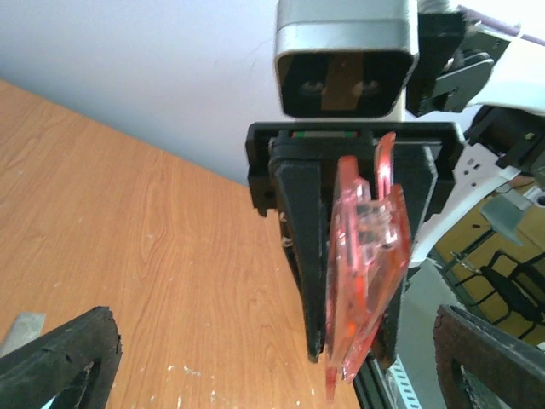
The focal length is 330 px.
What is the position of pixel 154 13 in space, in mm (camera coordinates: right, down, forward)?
(-196, -327, 562)

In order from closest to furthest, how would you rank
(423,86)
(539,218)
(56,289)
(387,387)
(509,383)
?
(509,383) → (423,86) → (56,289) → (387,387) → (539,218)

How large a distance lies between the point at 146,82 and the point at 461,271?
3.225 m

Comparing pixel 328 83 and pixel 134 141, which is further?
pixel 134 141

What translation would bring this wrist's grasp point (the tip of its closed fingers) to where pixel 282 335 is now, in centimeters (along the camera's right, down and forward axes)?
(1.6, 14.8, 37.3)

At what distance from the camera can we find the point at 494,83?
0.885 feet

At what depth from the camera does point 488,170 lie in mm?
419

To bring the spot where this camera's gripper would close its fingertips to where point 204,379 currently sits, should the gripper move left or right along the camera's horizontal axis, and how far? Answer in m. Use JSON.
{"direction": "left", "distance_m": 0.071}

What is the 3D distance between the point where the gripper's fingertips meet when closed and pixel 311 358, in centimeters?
3.9

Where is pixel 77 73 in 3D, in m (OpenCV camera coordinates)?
(-0.346, -0.238, 0.595)

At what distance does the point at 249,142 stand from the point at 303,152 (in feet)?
0.096

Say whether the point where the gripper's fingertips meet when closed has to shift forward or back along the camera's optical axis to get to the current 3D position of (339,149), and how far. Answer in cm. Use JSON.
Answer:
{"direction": "forward", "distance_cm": 5.1}

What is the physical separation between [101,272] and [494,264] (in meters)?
3.330

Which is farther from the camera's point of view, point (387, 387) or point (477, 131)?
point (387, 387)

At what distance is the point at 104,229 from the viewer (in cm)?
43.1

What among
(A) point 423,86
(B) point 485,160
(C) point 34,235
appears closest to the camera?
(A) point 423,86

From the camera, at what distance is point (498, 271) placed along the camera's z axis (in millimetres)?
2856

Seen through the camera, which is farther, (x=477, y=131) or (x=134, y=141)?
(x=134, y=141)

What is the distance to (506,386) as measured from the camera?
65 mm

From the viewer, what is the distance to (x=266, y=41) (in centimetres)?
61.6

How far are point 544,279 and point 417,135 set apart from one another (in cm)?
328.4

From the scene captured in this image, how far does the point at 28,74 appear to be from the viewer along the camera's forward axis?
1.916ft

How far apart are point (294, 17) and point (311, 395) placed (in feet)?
1.440

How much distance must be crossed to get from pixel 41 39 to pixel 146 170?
281 mm

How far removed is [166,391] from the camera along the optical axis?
0.326 metres

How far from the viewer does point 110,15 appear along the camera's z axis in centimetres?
55.3

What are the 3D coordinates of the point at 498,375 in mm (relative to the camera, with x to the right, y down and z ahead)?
(47, 35, 67)
